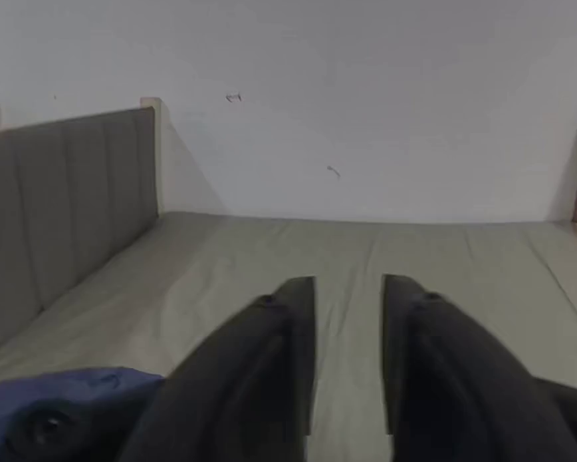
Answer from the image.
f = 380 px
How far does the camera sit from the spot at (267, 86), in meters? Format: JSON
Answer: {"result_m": 1.113}
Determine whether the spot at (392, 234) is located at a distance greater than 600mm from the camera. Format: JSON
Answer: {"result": true}
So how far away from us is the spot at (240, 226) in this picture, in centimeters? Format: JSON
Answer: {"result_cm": 119.0}
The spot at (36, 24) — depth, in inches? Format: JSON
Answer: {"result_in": 44.7}
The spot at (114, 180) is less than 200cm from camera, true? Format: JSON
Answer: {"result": true}
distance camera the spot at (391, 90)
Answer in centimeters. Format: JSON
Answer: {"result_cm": 107.0}
